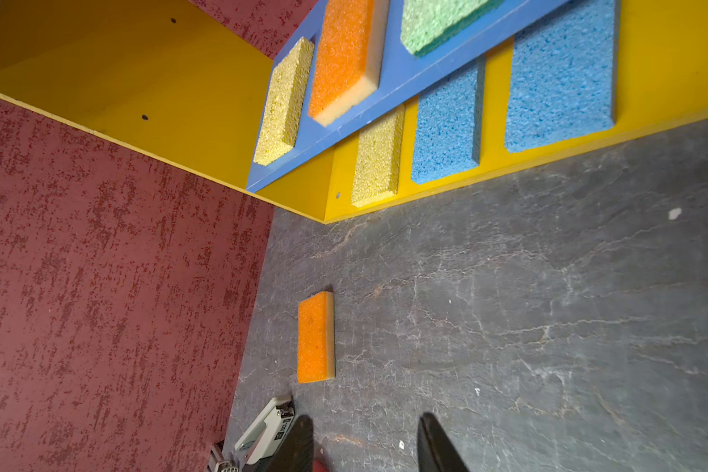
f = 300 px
Input: I need to line up with the orange sponge at x=316, y=356. How far sideways?
A: left: 2.5 in
B: right: 2.5 in
Output: A
Input: Please say distance from gripper finger tip until the yellow sponge at x=289, y=77.
A: 35.1 in
B: 22.0 in
C: 56.2 in
D: 13.7 in
Output: D
Input: Would a 17 in advance of the TCP along its approach vector fall short of the orange sponge at x=316, y=356?
A: No
B: Yes
Output: A
